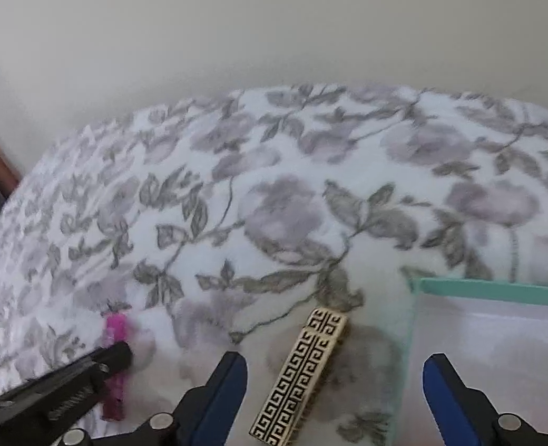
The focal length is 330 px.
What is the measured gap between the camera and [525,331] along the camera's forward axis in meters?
0.132

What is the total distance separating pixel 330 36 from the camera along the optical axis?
0.334m

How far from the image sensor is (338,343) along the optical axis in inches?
6.35

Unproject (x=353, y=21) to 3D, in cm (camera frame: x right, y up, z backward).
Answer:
(7.7, 23.1, -31.0)

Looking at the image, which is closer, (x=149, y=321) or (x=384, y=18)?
(x=149, y=321)

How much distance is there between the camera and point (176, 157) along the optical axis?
354 millimetres

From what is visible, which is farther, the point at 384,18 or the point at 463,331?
the point at 384,18

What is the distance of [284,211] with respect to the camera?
9.58 inches

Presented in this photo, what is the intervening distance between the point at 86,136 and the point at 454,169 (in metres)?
0.626

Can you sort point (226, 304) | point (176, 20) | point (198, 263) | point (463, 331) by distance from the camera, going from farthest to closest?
point (176, 20) → point (198, 263) → point (226, 304) → point (463, 331)

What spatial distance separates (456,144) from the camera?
0.777 feet

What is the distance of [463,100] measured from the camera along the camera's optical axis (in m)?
0.273

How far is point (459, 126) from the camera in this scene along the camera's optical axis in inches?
9.86

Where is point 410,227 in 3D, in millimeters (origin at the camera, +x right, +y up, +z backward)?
(87, -1, -194)

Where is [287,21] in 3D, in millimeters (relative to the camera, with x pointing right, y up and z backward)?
(5, 245, -341)

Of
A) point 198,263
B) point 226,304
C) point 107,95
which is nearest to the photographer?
point 226,304

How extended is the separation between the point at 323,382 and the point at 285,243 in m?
0.099

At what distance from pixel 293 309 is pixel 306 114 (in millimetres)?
212

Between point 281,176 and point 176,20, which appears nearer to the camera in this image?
point 281,176

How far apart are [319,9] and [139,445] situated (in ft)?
1.314

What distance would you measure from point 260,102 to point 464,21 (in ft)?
0.816

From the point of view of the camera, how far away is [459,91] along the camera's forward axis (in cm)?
28.5

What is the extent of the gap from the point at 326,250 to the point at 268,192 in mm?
78
